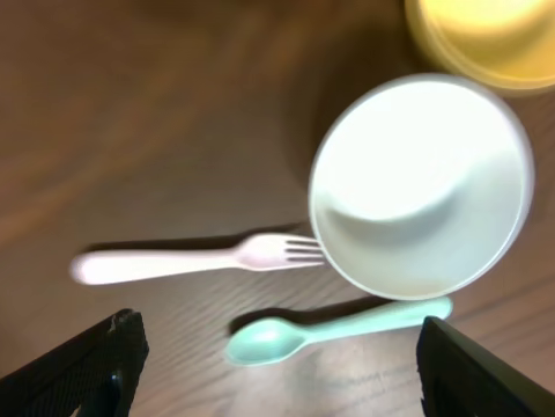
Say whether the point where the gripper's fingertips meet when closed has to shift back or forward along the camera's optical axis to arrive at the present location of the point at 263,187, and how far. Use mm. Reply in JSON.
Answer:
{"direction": "forward", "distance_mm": 147}

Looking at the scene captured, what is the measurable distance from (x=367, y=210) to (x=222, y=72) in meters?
0.126

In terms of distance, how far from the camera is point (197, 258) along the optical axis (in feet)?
0.801

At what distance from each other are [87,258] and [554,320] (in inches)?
13.19

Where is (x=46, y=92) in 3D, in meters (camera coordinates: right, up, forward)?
(-0.139, 0.070, 0.223)

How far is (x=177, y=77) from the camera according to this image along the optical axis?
0.737ft

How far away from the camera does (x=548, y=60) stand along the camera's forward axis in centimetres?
20.9

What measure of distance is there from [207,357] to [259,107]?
17.8cm

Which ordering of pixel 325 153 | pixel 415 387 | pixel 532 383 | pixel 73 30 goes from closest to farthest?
pixel 532 383, pixel 325 153, pixel 73 30, pixel 415 387

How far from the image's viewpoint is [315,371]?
0.276 metres

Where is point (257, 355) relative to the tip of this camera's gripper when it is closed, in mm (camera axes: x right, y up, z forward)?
(-14, -67, 166)

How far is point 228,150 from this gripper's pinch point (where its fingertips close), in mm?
161

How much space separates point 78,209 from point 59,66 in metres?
0.087

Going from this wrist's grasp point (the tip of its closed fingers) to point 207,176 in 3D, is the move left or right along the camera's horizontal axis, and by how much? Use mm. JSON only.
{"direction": "left", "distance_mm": 44}

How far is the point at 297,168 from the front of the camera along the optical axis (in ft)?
0.789

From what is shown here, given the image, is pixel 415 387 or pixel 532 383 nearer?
pixel 532 383

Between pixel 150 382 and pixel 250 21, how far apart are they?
0.254 m

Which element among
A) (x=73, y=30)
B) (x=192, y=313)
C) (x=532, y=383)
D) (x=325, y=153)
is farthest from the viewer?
(x=192, y=313)

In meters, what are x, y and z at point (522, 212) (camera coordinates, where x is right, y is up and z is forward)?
(0.134, -0.002, 0.205)

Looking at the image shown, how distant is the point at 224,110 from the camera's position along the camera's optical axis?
0.756 ft

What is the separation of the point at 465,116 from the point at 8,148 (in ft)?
0.900

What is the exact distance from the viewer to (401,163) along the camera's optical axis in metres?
0.242

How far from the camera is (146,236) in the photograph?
247 mm

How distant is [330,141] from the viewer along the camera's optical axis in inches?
7.47

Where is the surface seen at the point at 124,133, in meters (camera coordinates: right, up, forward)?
(-0.095, 0.046, 0.231)

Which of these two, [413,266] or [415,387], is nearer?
[413,266]
